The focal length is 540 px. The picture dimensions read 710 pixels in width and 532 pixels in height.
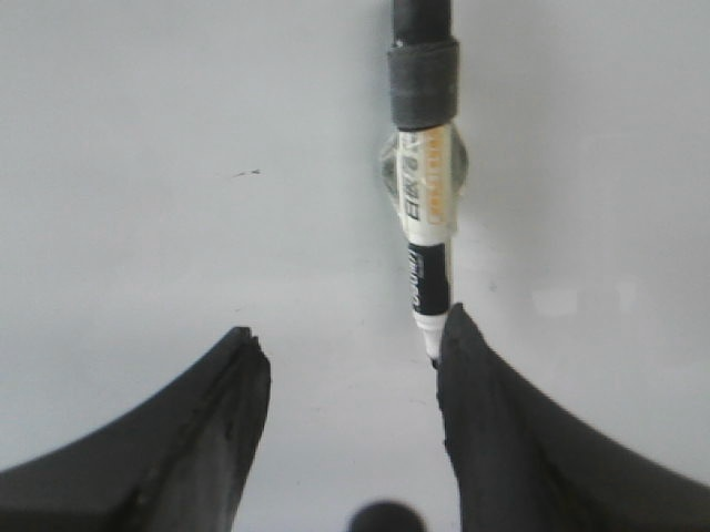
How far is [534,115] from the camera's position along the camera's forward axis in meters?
0.184

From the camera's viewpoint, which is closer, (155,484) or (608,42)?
(155,484)

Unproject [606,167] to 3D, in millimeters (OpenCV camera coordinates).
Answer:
(89, -26, 194)

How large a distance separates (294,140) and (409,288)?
7.7 cm

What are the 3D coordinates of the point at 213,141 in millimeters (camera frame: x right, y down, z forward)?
(-50, -35, 191)

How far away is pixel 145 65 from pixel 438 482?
0.776ft

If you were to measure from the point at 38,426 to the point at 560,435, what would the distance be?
0.268m

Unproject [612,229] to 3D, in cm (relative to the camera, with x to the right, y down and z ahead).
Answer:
(9.7, -0.4, 20.6)

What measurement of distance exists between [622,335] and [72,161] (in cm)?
22.8

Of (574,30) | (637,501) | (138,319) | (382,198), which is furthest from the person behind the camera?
(138,319)

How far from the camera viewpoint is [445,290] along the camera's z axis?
188 millimetres

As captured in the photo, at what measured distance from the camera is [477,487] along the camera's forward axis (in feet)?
0.303

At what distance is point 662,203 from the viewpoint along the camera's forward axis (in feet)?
0.658

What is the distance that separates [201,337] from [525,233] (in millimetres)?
142

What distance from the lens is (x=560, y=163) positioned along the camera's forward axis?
19.3 centimetres

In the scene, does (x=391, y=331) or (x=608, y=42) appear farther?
(x=391, y=331)

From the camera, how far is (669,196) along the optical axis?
0.199 metres

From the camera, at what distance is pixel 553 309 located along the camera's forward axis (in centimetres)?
22.6

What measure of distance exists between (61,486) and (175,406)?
0.023 metres

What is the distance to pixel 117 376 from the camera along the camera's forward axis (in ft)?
0.813

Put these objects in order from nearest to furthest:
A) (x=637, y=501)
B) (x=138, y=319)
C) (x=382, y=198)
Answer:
(x=637, y=501)
(x=382, y=198)
(x=138, y=319)

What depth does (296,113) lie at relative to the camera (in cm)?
18.5

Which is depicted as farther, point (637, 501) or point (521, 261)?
point (521, 261)
